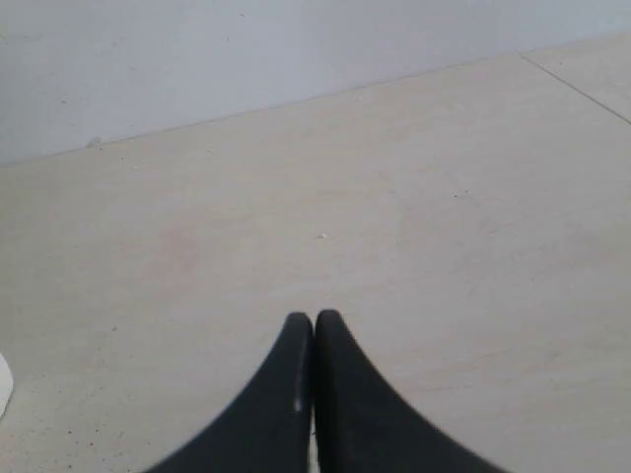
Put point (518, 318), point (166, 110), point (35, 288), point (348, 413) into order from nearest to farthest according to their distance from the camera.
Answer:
point (348, 413) → point (518, 318) → point (35, 288) → point (166, 110)

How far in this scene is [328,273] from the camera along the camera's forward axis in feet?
1.301

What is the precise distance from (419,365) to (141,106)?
514mm

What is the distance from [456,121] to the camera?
565 mm

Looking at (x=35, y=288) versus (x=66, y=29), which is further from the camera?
(x=66, y=29)

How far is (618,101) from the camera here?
54.0 centimetres

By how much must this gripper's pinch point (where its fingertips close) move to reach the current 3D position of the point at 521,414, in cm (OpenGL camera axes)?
(11.7, -7.9, -15.6)

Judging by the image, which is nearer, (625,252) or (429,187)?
(625,252)

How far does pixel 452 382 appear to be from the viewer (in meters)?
0.299

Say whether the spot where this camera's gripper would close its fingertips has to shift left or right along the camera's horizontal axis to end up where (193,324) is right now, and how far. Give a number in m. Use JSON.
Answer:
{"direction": "left", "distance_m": 0.093}

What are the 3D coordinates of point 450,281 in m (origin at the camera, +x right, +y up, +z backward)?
(0.102, -0.047, -0.366)

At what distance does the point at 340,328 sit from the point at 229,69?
1.938ft

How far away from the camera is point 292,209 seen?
18.82 inches

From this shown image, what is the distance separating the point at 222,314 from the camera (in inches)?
15.00

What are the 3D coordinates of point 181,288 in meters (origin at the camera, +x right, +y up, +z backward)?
(-0.113, -0.060, -0.414)

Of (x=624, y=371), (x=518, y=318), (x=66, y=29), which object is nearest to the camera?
(x=624, y=371)

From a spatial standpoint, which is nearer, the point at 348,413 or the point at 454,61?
the point at 348,413

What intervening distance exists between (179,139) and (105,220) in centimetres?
17.6

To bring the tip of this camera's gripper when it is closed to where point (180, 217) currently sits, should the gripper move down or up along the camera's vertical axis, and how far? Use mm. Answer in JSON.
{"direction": "up", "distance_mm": 33}

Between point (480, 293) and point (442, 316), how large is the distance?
3.6 cm

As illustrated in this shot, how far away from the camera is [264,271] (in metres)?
0.413

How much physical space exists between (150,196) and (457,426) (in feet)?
1.323

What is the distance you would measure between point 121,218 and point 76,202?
8.3cm

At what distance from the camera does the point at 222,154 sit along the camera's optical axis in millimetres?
600

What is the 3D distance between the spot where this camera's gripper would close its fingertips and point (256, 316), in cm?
26.0

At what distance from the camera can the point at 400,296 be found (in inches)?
14.29

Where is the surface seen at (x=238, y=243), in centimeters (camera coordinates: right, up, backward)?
(-7.1, -2.4, -45.0)
